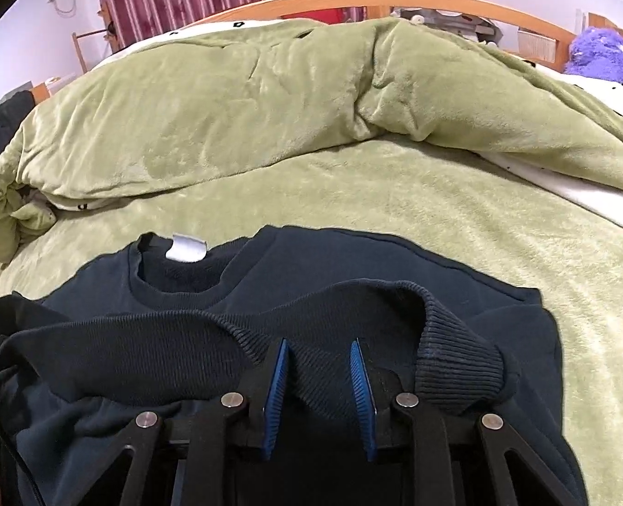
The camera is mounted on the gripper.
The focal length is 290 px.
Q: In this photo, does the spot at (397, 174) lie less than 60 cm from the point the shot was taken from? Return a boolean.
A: true
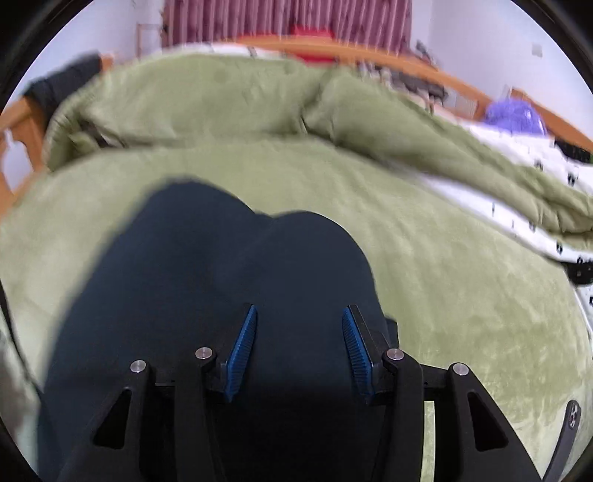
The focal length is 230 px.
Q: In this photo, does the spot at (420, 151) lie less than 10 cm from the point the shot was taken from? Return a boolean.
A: false
